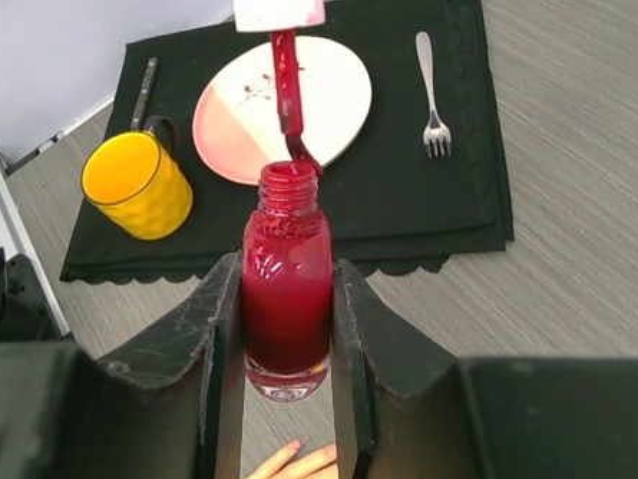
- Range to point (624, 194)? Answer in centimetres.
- Approximately 50.0 cm.
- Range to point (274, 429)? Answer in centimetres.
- Approximately 48.4 cm.
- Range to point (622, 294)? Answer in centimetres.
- Approximately 46.3 cm.
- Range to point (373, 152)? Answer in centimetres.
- Approximately 57.5 cm.
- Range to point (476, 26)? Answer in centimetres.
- Approximately 61.8 cm.
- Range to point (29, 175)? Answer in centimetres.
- Approximately 70.4 cm.
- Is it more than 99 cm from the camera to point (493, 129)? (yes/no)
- no
